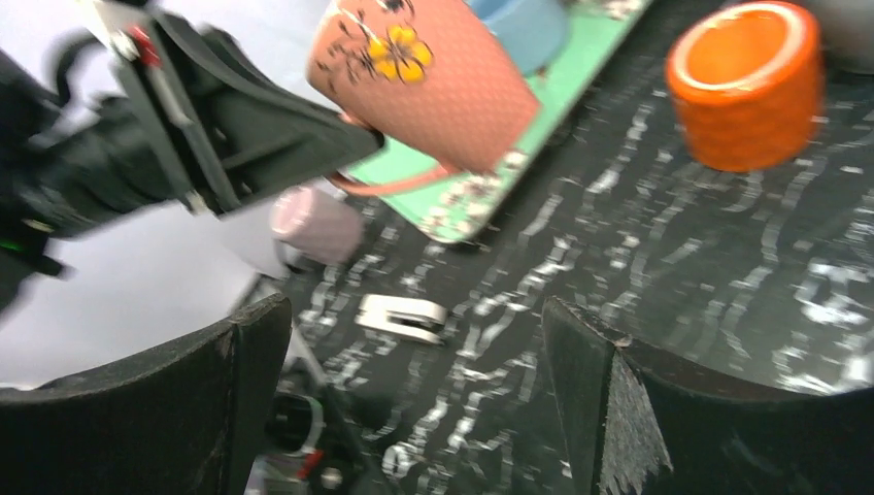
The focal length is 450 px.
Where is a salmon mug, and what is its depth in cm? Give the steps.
Location: (410, 66)
Edge pixels: (334, 103), (515, 64)
Size in pixels = √((515 - 334)² + (103 - 64)²) = 185 px
True size ≈ 9.1 cm
Depth = focal length · true size / size in pixels = 450 · 9.1 / 185 = 22.1 cm
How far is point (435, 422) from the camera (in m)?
0.420
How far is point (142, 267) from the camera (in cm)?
62.4
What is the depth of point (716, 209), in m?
0.341
